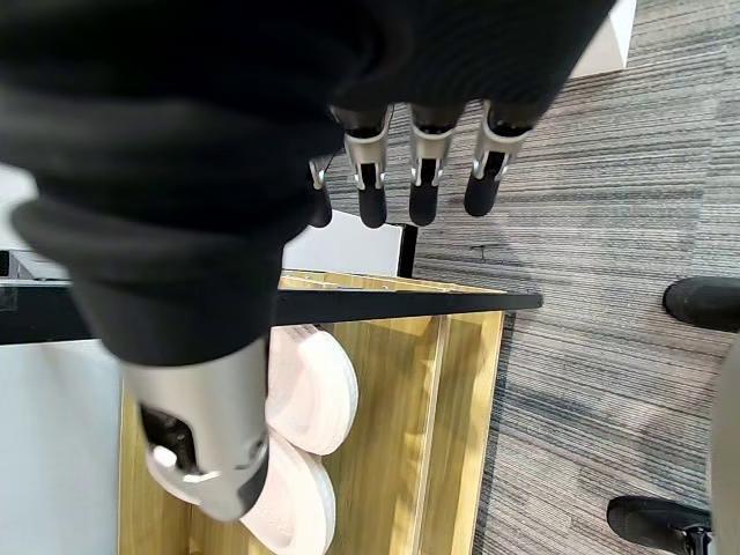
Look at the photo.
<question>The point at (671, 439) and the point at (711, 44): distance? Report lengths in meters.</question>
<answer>~0.544 meters</answer>
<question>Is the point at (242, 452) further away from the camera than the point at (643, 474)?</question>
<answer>nope</answer>
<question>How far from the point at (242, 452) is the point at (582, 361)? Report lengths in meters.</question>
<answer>~0.641 meters</answer>
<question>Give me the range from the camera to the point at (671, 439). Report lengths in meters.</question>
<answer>~0.507 meters</answer>
